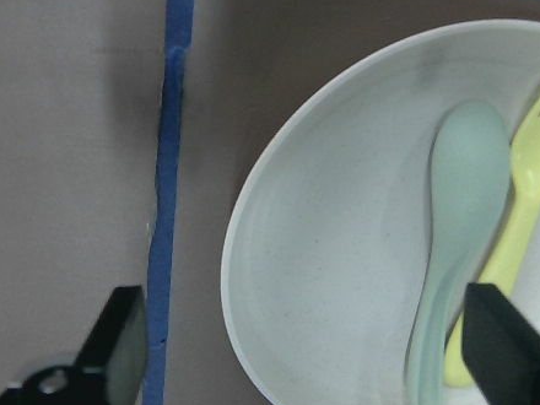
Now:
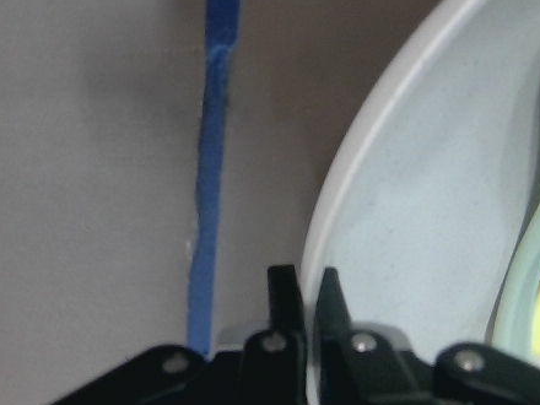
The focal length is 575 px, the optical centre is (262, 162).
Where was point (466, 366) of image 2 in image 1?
on the gripper
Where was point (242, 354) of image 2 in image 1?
on the gripper
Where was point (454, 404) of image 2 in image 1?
on the gripper
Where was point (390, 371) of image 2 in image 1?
on the gripper
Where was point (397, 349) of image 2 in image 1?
on the gripper
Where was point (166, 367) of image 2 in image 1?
on the gripper
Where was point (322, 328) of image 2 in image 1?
on the gripper
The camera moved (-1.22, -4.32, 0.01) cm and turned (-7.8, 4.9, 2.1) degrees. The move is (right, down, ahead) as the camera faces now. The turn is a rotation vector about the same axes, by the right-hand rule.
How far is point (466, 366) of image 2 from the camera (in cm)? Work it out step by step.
Match in image 1: it moves with the camera, so can't triangulate
Depth ≈ 10.5 cm
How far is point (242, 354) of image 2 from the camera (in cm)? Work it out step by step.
Match in image 1: it moves with the camera, so can't triangulate
Depth ≈ 10.9 cm
